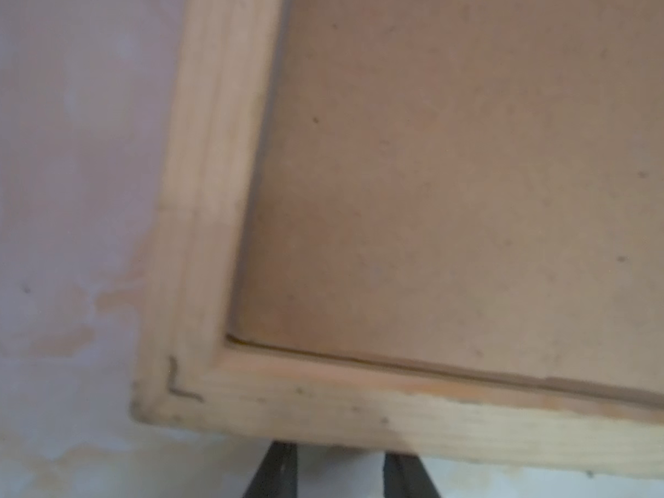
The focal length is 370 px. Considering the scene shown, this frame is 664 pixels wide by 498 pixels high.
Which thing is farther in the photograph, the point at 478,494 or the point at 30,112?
the point at 478,494

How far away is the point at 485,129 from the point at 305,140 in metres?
0.043

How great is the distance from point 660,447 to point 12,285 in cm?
15.5

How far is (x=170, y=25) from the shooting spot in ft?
0.259

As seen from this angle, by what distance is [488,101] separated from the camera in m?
0.085

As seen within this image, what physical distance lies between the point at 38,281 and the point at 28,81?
0.040m

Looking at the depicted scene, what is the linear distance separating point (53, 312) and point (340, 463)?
78 mm

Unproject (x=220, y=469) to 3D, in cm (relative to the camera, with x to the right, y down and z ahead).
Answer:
(-2.8, 5.3, 9.6)

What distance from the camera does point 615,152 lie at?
8.9cm

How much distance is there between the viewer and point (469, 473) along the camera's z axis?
0.106 m

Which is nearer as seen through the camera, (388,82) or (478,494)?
(388,82)

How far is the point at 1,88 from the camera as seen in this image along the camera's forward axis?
7.7 centimetres

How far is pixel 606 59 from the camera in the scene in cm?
8.6

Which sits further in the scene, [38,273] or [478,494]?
[478,494]

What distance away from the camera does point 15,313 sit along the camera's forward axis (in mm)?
85

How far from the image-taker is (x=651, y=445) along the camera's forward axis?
0.087 meters

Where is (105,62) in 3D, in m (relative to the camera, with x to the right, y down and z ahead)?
(-0.048, -0.037, 0.079)

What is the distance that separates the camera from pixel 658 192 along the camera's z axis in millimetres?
91

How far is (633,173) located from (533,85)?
34 millimetres

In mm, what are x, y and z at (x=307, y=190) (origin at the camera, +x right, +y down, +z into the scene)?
(-6, -13, 85)
